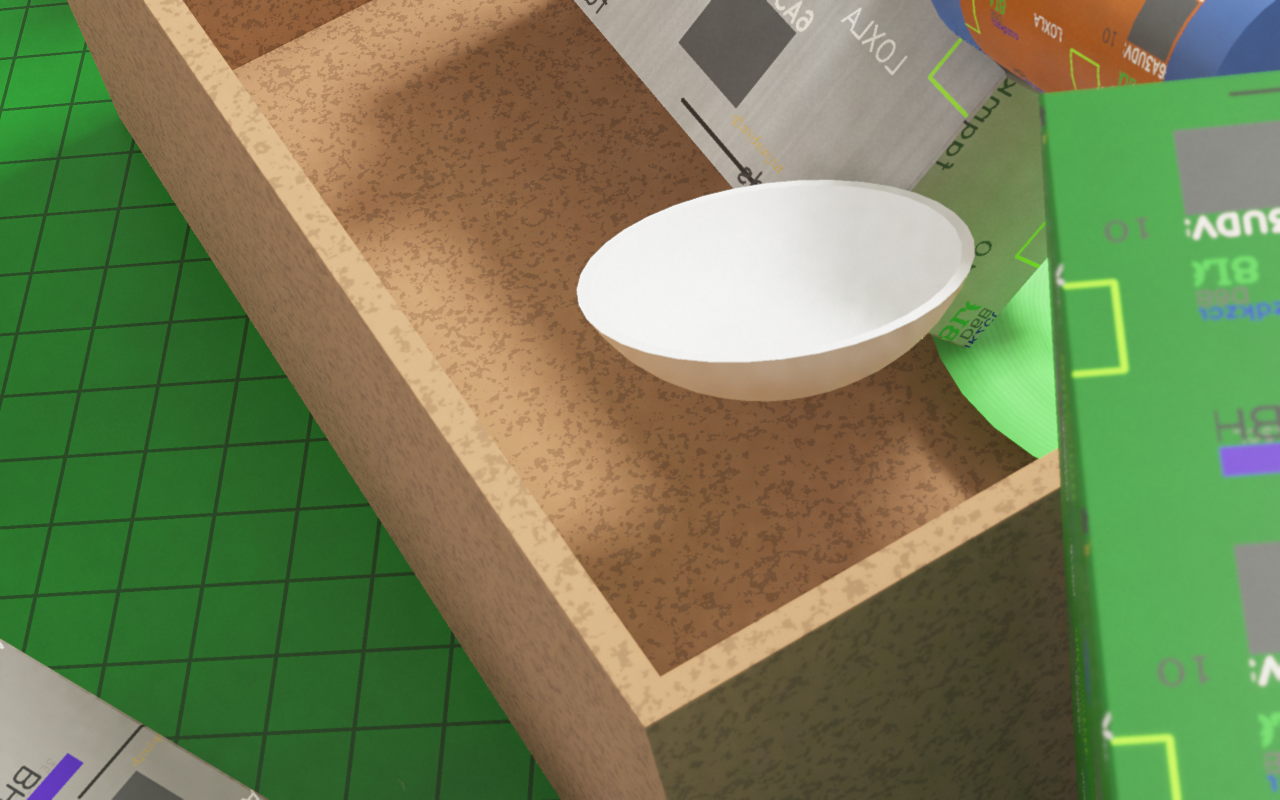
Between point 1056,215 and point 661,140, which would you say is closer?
point 1056,215

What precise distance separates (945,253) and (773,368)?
0.220 feet

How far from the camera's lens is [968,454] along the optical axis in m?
0.704

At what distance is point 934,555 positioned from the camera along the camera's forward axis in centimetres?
48.4

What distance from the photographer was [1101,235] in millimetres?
383

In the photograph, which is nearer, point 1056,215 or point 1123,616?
point 1123,616

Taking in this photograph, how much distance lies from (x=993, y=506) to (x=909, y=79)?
0.622 ft

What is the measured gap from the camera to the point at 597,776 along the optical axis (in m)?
0.570

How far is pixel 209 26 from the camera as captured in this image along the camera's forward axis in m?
0.827

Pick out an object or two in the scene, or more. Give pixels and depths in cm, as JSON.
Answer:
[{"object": "bowl", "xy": [778, 286], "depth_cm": 65.0}]

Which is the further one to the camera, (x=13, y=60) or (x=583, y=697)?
(x=13, y=60)

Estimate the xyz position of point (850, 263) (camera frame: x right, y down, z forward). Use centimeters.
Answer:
(5.2, -3.4, 64.7)

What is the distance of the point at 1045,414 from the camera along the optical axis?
69.2cm

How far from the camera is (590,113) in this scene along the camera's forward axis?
2.644ft

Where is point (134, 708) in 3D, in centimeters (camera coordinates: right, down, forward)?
(-13.5, 8.2, 70.0)

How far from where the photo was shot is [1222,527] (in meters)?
0.349

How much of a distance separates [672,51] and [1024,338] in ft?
0.405

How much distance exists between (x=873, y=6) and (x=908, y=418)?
0.387 feet
